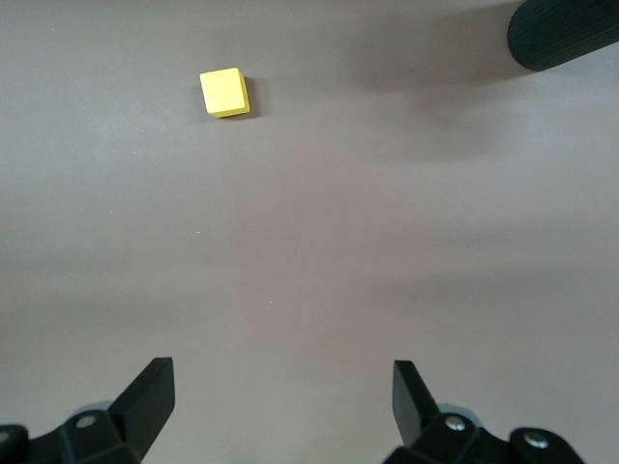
Q1. tcp to the yellow block seen at (224, 89) along the approach axis, how far
Give it in centimetres. Round it. Answer in JSON.
A1. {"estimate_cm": 33}

Q2. In the end effector's frame, what's the up/down move from the current aim to the yellow block seen at (224, 89) (centimetres)? Round it. Answer in JSON. Count down as positive.
A2. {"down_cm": -20}

Q3. How far is the yellow block seen at (224, 89) displaced sideways from the gripper fingers (centimetres)? Round it. Answer in JSON. Use signs: + is right.
A3. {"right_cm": -10}

